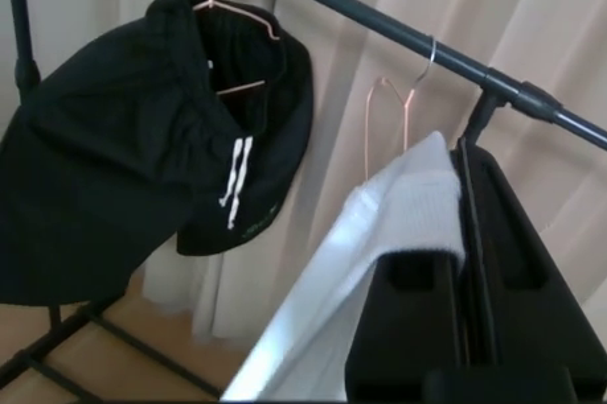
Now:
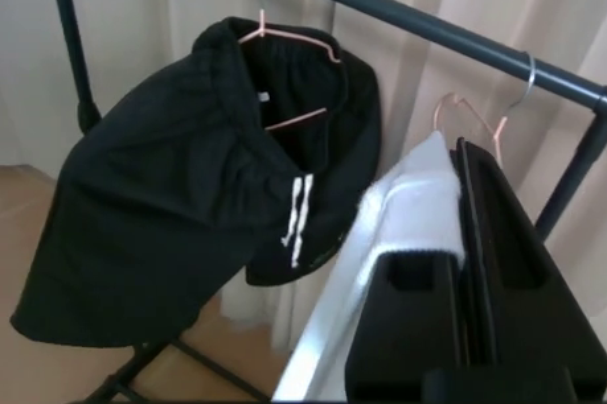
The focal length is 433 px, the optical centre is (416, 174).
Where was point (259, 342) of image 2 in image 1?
[187, 321]
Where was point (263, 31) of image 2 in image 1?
[212, 2]
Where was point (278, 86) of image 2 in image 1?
[222, 55]
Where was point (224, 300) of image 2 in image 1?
[147, 277]
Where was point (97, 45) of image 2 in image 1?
[33, 11]
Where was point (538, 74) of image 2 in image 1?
[438, 53]
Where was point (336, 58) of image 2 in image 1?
[275, 36]
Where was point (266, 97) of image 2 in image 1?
[211, 64]
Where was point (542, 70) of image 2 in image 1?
[442, 50]
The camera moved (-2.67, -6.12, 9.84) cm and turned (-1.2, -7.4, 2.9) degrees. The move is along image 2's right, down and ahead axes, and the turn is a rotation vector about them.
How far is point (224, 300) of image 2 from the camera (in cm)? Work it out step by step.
Match in image 1: (147, 277)
Lens distortion: small
Corrected for the turn = (147, 277) rotated by (1.2, 7.4, -2.9) degrees = (225, 272)
Disparity in y = 272 − 300 = -28 px
Pixels from centre = 272 − 174 = 98 px
Depth = (focal length × move down − pixels from centre × move ahead) / disparity = (433 × (-6.12) − 98 × 9.84) / (-28) = (-2649.96 − 964.32) / (-28) = -3614.28 / (-28) = 129.1 cm
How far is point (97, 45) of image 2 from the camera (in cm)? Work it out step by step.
Match in image 1: (33, 11)
Lens distortion: small
Corrected for the turn = (33, 11) rotated by (1.2, 7.4, -2.9) degrees = (114, 34)
Disparity in x = 114 − 97 = 17 px
Pixels from centre = 114 − 416 = -302 px
Depth = (focal length × move right − pixels from centre × move ahead) / disparity = (433 × (-2.67) − (-302) × 9.84) / 17 = (-1156.11 − (-2971.68)) / 17 = 1815.57 / 17 = 106.8 cm
